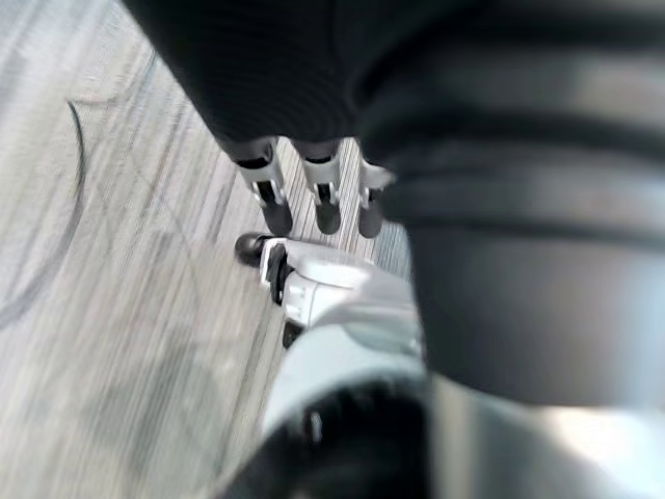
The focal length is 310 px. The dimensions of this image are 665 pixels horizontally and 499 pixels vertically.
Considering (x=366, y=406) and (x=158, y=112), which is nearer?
(x=366, y=406)

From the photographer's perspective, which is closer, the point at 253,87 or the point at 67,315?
the point at 253,87

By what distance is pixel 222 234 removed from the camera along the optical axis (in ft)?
1.872

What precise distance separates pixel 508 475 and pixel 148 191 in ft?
2.071

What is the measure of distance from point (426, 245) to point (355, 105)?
3.4cm

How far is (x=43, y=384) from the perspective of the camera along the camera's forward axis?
18.71 inches

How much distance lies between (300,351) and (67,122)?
64.8cm

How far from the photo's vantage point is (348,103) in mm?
69

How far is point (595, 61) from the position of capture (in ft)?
0.151

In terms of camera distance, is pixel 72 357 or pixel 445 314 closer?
pixel 445 314

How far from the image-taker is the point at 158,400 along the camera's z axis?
50.8 centimetres

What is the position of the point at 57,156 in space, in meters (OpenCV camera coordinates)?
(-0.480, -0.174, 0.531)

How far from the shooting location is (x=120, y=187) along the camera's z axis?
538 millimetres

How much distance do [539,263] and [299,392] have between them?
0.353 feet

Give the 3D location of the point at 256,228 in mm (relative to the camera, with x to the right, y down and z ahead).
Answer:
(-160, -58, 589)

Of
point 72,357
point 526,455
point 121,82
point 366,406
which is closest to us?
point 526,455

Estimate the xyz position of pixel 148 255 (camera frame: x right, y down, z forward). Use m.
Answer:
(-0.329, -0.007, 0.536)

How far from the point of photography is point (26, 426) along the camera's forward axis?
0.462 meters

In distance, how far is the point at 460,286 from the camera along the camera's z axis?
0.064 metres

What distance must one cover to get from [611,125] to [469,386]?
5.6 centimetres

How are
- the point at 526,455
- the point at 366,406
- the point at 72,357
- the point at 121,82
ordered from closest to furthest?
the point at 526,455 < the point at 366,406 < the point at 72,357 < the point at 121,82

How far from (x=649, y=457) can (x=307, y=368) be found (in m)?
0.114

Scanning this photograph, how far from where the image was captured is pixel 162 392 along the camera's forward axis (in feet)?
1.676
